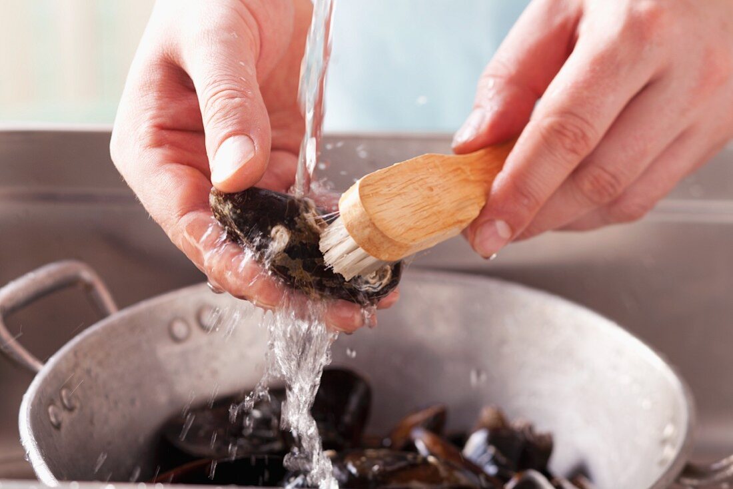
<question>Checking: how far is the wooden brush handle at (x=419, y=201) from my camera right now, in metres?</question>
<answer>0.323 m</answer>
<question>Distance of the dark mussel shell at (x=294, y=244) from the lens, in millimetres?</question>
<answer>310 mm</answer>
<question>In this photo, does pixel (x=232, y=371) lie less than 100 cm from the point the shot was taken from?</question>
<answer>yes</answer>
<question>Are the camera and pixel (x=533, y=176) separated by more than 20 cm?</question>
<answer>yes</answer>
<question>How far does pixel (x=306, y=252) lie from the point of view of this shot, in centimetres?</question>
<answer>31.2 cm</answer>
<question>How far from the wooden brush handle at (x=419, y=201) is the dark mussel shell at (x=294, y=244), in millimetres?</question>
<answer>40 mm</answer>
